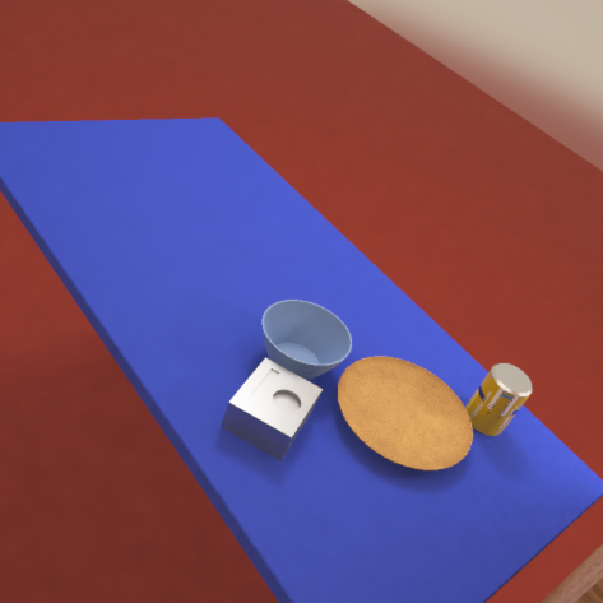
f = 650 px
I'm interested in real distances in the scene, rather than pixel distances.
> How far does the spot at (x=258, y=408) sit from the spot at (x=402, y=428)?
258 mm
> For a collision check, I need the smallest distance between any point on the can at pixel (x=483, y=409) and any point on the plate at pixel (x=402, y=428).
11 mm
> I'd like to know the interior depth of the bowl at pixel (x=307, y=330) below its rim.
68 mm
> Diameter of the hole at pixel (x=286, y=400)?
43 mm
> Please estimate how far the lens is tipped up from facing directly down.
53°
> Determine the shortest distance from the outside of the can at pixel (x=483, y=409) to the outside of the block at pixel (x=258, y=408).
282 mm
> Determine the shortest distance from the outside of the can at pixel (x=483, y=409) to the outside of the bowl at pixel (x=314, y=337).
232 mm
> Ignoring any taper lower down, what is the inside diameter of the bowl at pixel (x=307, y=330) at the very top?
145 mm
